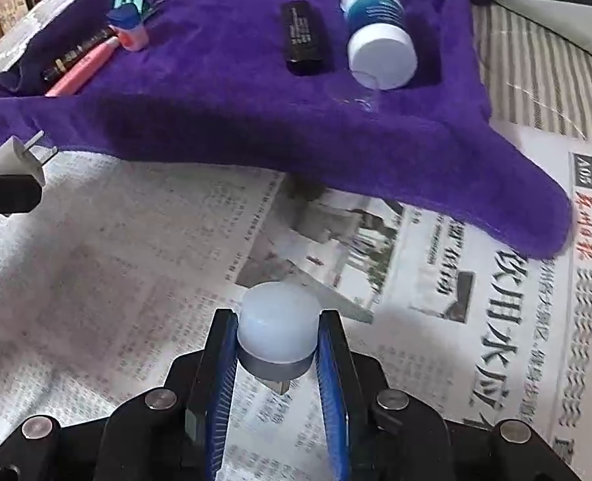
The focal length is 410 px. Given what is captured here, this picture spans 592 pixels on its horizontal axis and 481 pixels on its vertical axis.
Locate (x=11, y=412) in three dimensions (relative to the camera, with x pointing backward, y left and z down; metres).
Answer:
(-0.144, 0.132, 0.083)

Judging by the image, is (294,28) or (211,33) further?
(211,33)

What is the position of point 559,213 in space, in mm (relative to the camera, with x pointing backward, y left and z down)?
(-142, -109, -10)

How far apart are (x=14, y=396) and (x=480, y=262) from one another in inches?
8.64

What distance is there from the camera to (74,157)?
229mm

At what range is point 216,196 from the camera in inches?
7.69

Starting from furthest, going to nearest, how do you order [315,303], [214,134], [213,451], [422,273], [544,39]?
[544,39]
[214,134]
[422,273]
[315,303]
[213,451]

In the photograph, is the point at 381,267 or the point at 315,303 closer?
the point at 315,303

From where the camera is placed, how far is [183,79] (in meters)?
0.239

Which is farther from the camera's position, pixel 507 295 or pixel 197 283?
pixel 197 283

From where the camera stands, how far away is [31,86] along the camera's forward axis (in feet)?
0.841

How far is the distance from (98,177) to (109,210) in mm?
30

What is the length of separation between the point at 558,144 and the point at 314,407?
0.173 metres

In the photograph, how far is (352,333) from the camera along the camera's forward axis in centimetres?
15.3

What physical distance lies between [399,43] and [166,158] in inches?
5.38

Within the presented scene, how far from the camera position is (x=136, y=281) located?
0.579ft

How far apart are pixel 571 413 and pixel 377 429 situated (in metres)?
0.104

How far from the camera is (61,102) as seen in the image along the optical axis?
20.2cm

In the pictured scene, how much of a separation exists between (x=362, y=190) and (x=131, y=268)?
0.114m

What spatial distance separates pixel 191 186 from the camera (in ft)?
0.660

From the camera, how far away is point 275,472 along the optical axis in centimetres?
12.5

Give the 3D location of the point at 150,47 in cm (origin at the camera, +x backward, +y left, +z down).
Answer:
(-26.9, 10.9, -14.5)

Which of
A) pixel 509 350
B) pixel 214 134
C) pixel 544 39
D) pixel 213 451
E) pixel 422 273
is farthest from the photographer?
pixel 544 39
